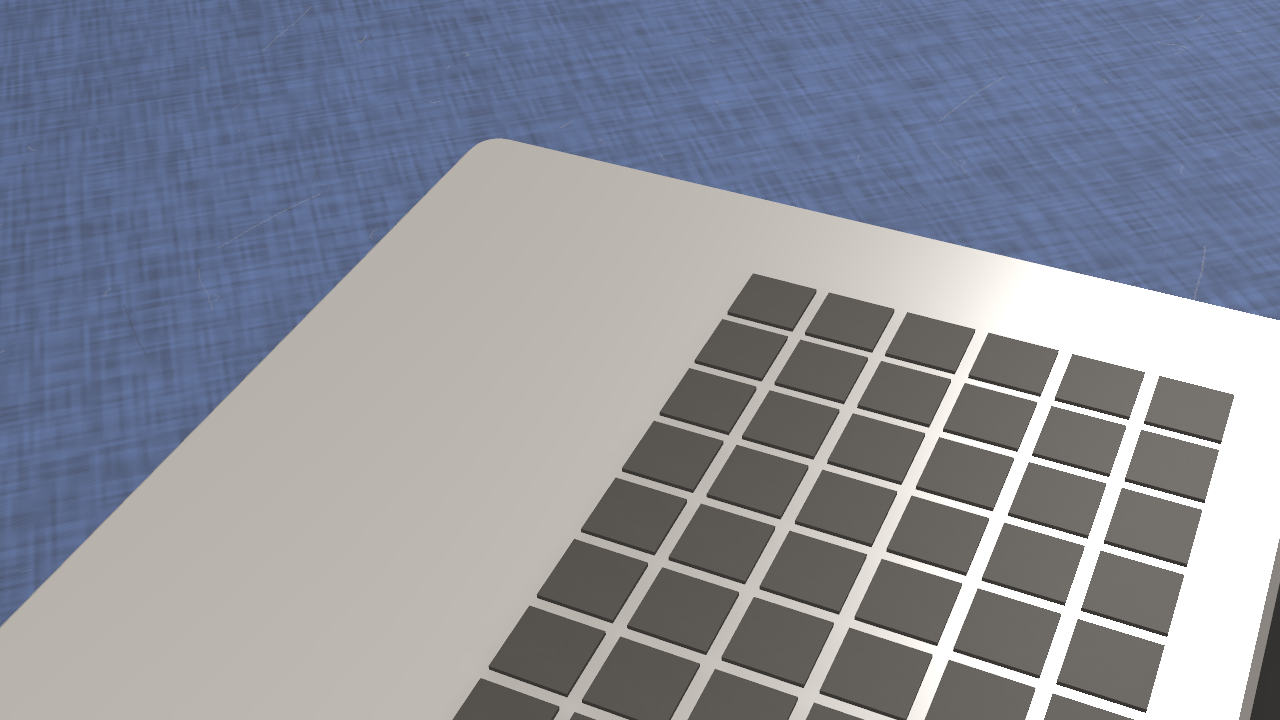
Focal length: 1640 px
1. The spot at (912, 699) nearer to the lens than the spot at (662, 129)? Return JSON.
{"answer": true}
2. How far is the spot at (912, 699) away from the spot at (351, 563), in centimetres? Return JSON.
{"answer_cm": 11.1}
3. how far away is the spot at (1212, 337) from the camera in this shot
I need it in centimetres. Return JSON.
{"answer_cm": 36.9}
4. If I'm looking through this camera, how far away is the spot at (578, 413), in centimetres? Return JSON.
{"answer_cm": 35.4}
